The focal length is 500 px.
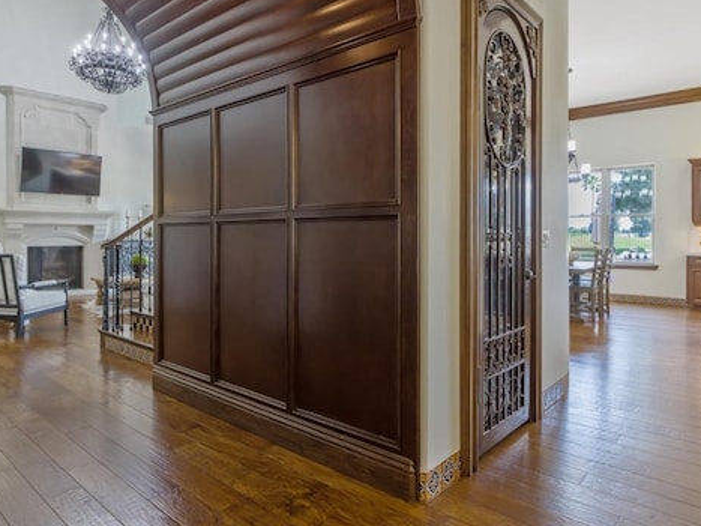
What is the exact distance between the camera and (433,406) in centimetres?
225

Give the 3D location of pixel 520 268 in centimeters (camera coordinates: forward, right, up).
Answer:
(298, 100, -3)

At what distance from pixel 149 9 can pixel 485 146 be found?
2339mm

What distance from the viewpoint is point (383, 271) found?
7.60 feet

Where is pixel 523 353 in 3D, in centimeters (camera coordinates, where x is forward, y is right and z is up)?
(305, 103, -54)

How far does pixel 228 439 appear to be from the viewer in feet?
9.26

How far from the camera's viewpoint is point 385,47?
7.30 feet

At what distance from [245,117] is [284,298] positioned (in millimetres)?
1128

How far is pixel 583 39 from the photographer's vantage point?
6.21 m

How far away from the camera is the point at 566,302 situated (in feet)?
12.4

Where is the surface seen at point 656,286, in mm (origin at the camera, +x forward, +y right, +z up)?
(8715, 5203, -385)

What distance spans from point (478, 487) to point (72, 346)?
175 inches

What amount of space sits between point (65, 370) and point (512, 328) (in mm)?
3657

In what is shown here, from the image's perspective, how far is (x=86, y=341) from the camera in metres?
5.33

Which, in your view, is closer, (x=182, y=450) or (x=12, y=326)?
(x=182, y=450)

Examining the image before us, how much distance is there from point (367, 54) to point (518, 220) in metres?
1.33

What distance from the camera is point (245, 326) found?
3.02m

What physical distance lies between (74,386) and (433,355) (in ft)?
9.64

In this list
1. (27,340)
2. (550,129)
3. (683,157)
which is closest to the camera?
(550,129)

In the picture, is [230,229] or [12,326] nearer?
[230,229]

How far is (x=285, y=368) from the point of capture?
2.77m

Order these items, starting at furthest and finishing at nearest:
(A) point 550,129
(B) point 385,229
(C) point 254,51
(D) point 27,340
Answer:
1. (D) point 27,340
2. (A) point 550,129
3. (C) point 254,51
4. (B) point 385,229
